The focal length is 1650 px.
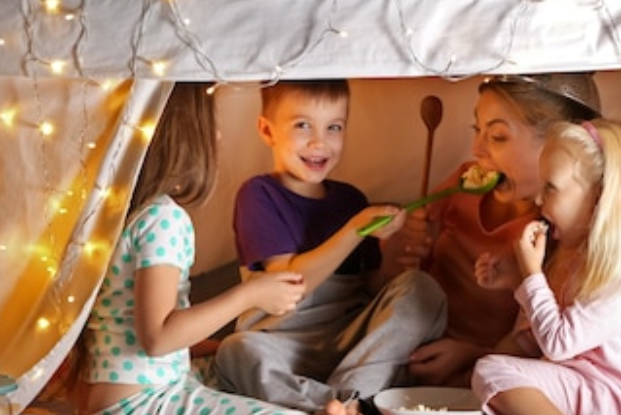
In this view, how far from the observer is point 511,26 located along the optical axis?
8.29ft

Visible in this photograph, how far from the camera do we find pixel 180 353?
8.51 ft

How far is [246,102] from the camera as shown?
3134 mm

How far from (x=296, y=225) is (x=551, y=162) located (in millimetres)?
500

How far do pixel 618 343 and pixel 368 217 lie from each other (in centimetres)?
47

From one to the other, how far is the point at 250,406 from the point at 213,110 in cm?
51

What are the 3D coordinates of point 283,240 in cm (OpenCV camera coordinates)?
(-5, 6, 288)

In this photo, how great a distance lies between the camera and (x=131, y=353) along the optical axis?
255 cm

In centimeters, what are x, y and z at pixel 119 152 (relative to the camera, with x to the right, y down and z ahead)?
(-29, -8, 256)

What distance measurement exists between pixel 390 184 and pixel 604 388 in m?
0.80

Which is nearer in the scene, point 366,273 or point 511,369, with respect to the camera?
point 511,369

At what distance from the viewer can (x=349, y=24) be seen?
2515 millimetres

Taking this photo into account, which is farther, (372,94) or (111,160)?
(372,94)

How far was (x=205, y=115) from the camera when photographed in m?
2.72

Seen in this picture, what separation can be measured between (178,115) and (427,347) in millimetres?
587

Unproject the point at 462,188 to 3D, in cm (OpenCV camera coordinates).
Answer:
(27, -3, 291)

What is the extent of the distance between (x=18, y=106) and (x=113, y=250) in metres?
0.27

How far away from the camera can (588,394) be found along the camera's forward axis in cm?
258

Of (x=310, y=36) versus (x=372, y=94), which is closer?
(x=310, y=36)

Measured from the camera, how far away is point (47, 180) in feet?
8.54

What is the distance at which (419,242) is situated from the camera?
3.01m
